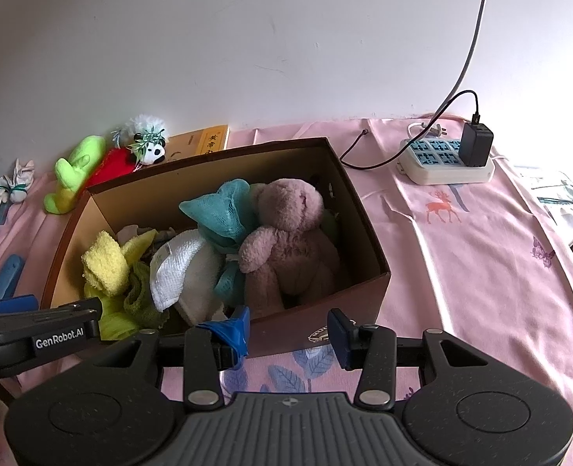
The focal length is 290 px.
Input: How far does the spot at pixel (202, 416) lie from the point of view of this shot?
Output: 0.049 m.
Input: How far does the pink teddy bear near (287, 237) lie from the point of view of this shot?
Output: 0.262 m.
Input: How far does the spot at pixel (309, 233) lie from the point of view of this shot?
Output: 0.271 m.
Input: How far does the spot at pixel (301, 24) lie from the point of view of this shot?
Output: 0.432 m.
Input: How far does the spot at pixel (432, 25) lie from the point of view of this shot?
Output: 0.418 m.
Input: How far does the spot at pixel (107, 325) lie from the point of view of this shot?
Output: 0.252 m.
